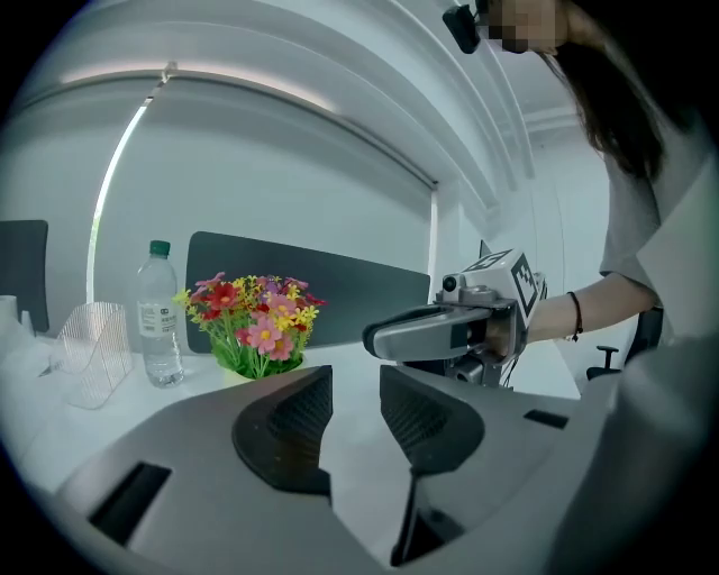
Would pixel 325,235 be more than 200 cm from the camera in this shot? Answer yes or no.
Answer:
No.
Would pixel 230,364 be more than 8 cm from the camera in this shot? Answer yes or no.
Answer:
Yes.
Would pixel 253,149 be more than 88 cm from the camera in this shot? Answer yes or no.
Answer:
No.
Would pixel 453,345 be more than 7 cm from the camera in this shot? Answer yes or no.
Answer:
Yes.
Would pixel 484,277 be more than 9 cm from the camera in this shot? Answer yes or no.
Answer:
Yes.
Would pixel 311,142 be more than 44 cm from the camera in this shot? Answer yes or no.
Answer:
Yes.
